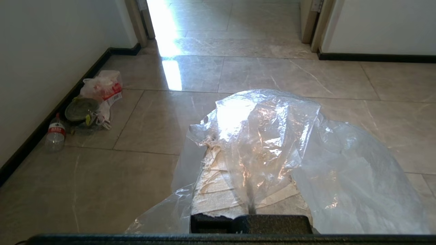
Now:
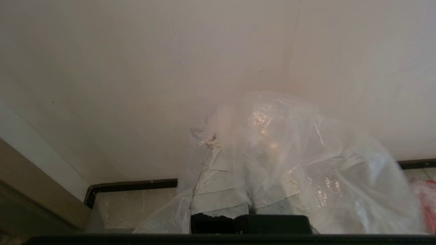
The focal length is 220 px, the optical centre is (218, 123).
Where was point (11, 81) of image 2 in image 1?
out of view
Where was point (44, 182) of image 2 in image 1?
out of view
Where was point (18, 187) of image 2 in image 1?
out of view
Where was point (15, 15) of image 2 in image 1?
out of view
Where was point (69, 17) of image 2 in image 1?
out of view
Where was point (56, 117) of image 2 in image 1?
out of view
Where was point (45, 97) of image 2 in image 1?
out of view
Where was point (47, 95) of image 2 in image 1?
out of view
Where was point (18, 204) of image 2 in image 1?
out of view
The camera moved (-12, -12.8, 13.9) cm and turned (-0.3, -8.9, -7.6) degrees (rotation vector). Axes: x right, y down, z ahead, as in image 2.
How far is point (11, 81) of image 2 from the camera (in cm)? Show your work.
In image 1: out of view, so can't triangulate
Estimated depth: about 47.1 cm
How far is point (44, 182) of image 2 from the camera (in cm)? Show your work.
In image 1: out of view, so can't triangulate
Estimated depth: about 59.3 cm
